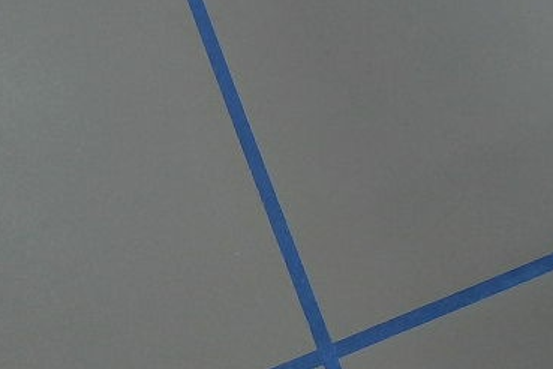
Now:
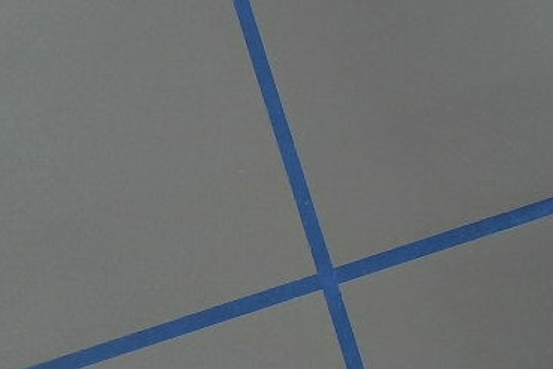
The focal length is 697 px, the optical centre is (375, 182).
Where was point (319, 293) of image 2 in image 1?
[320, 368]
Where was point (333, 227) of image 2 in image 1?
[329, 302]
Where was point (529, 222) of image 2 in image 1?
[520, 285]
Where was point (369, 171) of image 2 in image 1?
[361, 245]
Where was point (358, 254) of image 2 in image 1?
[356, 327]
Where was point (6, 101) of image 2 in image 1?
[9, 202]
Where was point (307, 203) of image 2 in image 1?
[303, 280]
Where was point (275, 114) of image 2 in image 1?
[266, 196]
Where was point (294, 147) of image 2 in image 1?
[287, 227]
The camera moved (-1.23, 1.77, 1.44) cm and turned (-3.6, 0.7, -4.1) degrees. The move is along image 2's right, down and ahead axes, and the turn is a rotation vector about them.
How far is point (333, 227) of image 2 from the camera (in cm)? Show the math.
Match in image 1: (329, 302)
Lens distortion: small
With the camera's turn undone = (329, 302) rotated by (3.6, -0.7, 4.1) degrees = (314, 254)
Parallax in y = 254 − 227 = 27 px
Pixels from centre = 254 − 182 = 72 px
Depth = (focal length × move down − pixels from centre × move ahead) / parallax = (697 × 1.77 − 72 × 1.44) / 27 = (1233.69 − 103.68) / 27 = 1130.01 / 27 = 41.9 cm
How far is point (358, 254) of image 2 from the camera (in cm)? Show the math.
Match in image 1: (356, 327)
Lens distortion: small
With the camera's turn undone = (356, 327) rotated by (3.6, -0.7, 4.1) degrees = (339, 280)
Parallax in y = 280 − 254 = 26 px
Pixels from centre = 280 − 182 = 98 px
Depth = (focal length × move down − pixels from centre × move ahead) / parallax = (697 × 1.77 − 98 × 1.44) / 26 = (1233.69 − 141.12) / 26 = 1092.57 / 26 = 42.0 cm
